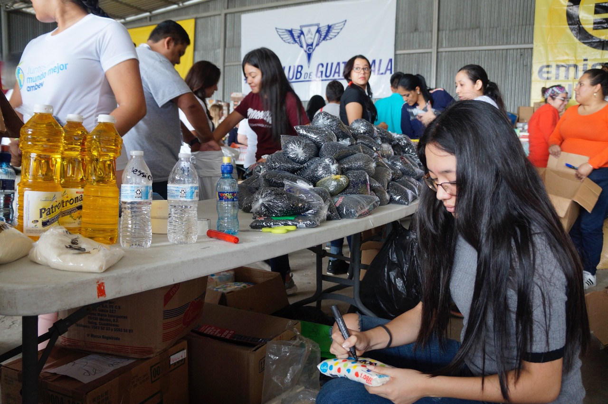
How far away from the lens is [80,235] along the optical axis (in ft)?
3.45

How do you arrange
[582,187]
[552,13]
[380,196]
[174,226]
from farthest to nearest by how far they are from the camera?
[552,13] > [582,187] > [380,196] > [174,226]

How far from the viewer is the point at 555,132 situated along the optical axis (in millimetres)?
3979

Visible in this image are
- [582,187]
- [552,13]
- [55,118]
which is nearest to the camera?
[55,118]

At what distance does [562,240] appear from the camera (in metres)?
0.96

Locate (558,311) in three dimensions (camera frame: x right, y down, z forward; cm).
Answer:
(51, 22, 92)

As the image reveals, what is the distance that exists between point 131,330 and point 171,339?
0.13m

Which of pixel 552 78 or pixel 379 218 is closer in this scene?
pixel 379 218

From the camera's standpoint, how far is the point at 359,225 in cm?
174

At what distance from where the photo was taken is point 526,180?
0.99 meters

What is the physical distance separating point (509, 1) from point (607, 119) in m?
6.47

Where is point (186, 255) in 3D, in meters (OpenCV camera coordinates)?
(-0.28, 0.13, 1.10)

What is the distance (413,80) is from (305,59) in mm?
6537

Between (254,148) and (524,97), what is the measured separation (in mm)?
6964

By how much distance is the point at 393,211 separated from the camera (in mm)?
2002

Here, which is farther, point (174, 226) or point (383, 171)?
point (383, 171)

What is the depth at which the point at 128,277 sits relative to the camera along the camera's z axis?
3.08ft

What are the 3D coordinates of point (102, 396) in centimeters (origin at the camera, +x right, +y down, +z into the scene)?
(-52, 51, 121)

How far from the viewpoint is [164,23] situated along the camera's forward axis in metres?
2.66

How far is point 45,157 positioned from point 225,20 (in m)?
11.8

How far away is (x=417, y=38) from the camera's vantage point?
9.66 m

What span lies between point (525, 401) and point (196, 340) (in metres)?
1.03
